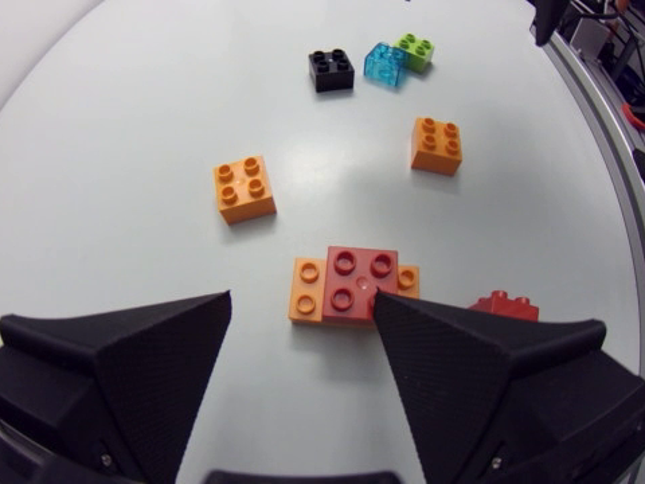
> Distance of the surface at (386,135) relative to the blue brick at (384,63)? [inches]
distance from the blue brick at (384,63) to the surface at (386,135) is roughly 2.7 inches
> Distance of the surface at (234,379) relative to the surface at (292,209)? [inches]
distance from the surface at (292,209) to the surface at (234,379) is roughly 4.1 inches
> Distance of the surface at (182,67) relative to the surface at (339,338)? [inches]
distance from the surface at (339,338) to the surface at (182,67) is roughly 11.0 inches
> Distance of the surface at (309,365) relative to the surface at (407,360)? [inches]
distance from the surface at (407,360) to the surface at (309,365) is roughly 2.7 inches
> Along the viewing direction, how far away is the blue brick at (384,63)? [inches]
The camera sees the blue brick at (384,63) at a depth of 8.4 inches.
> Camera distance of the surface at (309,365)? [inches]
From the viewpoint of this photo, the surface at (309,365) is 5.9 inches away.
> Tell me the distance from the camera to the surface at (407,360). [inches]
In camera coordinates, the surface at (407,360) has a depth of 3.7 inches.
